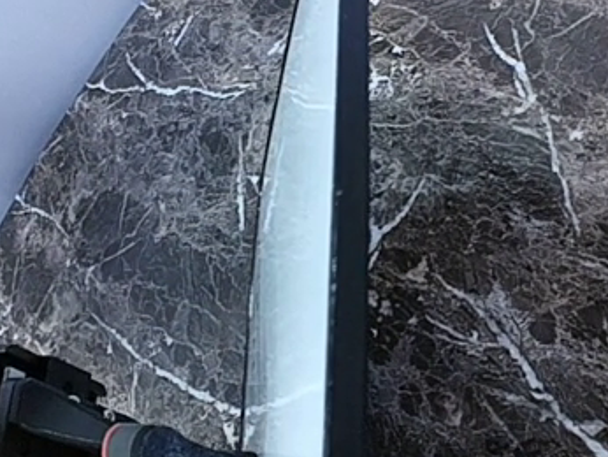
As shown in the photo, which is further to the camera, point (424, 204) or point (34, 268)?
point (34, 268)

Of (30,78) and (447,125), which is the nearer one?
(447,125)

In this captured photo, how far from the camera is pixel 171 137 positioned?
540 millimetres

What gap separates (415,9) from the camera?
0.43m

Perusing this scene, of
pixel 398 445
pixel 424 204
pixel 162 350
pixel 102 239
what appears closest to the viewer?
pixel 398 445

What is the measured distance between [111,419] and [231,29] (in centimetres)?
43.1

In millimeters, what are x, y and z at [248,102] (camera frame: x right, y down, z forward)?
(-47, -105, 495)

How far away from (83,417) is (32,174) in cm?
54.9

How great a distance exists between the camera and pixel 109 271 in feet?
1.70

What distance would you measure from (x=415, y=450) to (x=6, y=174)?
0.62 meters

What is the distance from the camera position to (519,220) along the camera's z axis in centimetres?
33.0

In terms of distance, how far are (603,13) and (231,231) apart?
30.8 cm

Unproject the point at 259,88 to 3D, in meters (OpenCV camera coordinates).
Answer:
(-0.038, -0.117, 0.495)

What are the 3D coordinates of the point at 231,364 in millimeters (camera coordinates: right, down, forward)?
(-50, 94, 406)

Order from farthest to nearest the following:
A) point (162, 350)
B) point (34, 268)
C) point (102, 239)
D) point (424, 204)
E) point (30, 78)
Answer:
point (30, 78), point (34, 268), point (102, 239), point (162, 350), point (424, 204)

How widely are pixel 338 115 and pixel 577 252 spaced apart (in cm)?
24.9

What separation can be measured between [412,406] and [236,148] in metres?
0.26

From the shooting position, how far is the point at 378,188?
1.286 feet

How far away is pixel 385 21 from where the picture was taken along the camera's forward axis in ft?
1.46

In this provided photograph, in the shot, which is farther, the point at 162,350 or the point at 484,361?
the point at 162,350

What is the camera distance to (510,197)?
337mm

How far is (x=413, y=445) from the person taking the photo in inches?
12.38

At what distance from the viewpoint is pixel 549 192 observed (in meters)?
0.32
